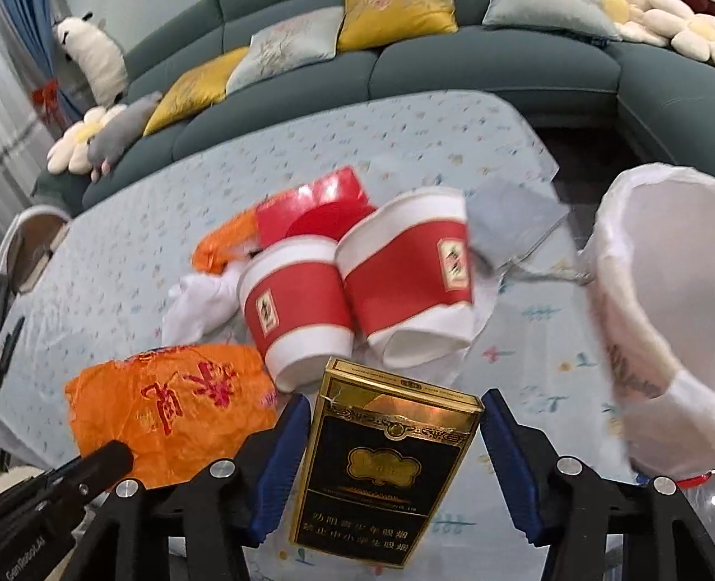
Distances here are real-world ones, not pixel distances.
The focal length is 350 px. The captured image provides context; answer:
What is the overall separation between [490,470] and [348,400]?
97 millimetres

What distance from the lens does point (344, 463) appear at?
0.110 metres

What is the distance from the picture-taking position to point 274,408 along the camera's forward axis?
0.610ft

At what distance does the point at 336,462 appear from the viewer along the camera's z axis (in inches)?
4.33

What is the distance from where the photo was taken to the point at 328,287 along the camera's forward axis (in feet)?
0.697

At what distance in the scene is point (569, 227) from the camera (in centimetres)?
22.6

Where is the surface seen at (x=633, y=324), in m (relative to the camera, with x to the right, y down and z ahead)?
(0.146, 0.016, 0.142)

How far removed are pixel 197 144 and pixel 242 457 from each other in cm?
114.5

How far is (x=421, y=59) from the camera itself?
0.769 m

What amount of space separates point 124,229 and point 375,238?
0.524 m

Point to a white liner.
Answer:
(714, 307)

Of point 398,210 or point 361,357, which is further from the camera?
point 361,357

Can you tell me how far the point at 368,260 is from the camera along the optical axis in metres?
0.202

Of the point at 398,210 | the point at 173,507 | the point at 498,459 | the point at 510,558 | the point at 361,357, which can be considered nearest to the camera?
the point at 173,507

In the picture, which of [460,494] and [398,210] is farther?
[398,210]

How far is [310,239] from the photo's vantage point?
0.757 ft

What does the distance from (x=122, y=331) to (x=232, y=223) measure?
181 mm

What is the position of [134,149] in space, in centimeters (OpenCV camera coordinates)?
(-91.4, -57.7, 110.7)
